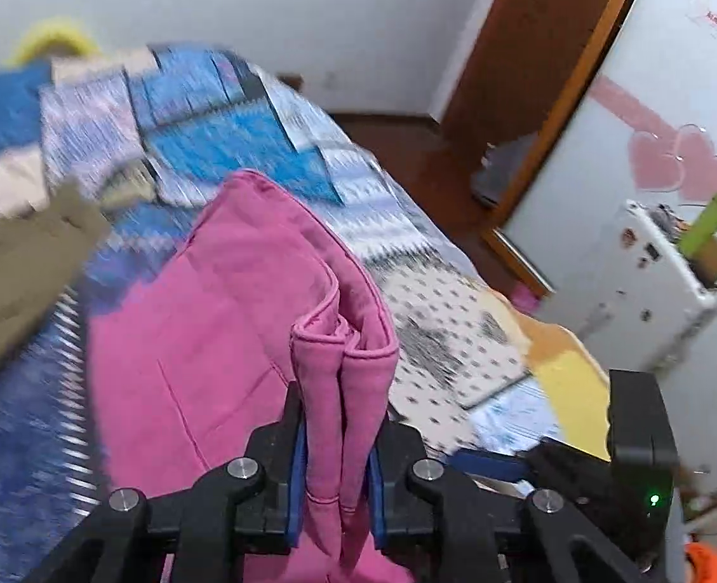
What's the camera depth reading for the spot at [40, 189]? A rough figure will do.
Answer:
I'd estimate 42 cm.
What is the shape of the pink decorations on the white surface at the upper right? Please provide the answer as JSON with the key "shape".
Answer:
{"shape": "heart"}
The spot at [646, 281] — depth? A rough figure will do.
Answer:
I'd estimate 76 cm.
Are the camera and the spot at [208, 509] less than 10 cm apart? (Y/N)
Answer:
Y
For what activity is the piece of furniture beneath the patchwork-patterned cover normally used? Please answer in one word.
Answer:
Sleeping
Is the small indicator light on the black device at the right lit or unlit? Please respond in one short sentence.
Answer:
The indicator light is lit.
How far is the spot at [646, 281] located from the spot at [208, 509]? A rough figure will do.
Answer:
Roughly 101 cm in a straight line.
